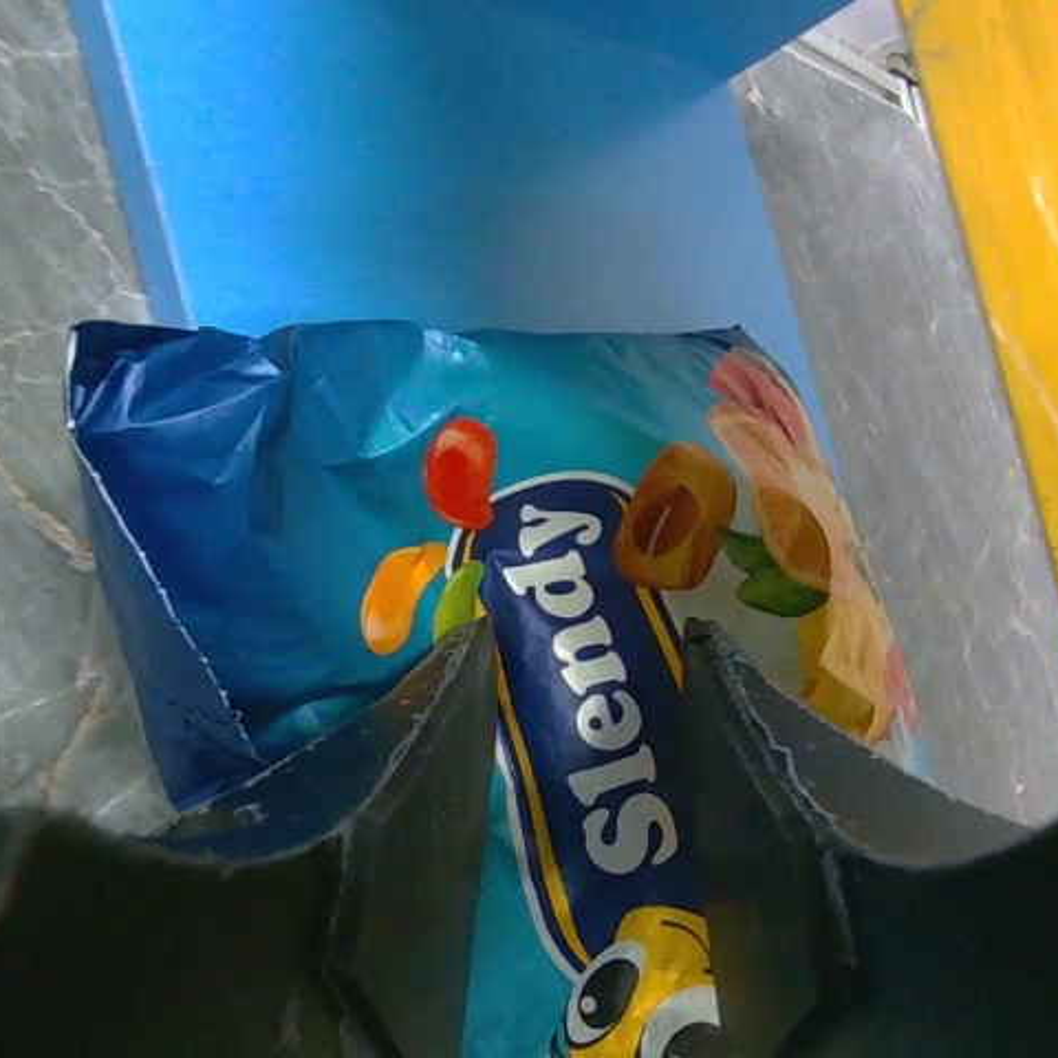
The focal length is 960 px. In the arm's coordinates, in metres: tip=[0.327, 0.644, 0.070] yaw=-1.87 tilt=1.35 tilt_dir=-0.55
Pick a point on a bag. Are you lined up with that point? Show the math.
Bag: at (366, 483)
Spot straight below the gripper: (589, 639)
Error right in the picture ≈ -0.036 m
Error up in the picture ≈ 0.018 m
Picture right, in the arm's axes = (cos(yaw), sin(yaw)) = (cos(-1.87), sin(-1.87)) = (-0.295, -0.956)
Picture up, in the arm's axes = (-sin(yaw), cos(yaw)) = (0.956, -0.295)
Move = error right * picture right + error up * picture up = -0.036 * (-0.295, -0.956) + 0.018 * (0.956, -0.295) = (0.028, 0.029) m
New position = tip + move = (0.327, 0.644) + (0.028, 0.029) = (0.355, 0.673) m
Distance to move = sqrt(0.028^2 + 0.029^2) = 0.040 m
Lined up (within 0.02 m)? 0.040 >= 0.02, so no
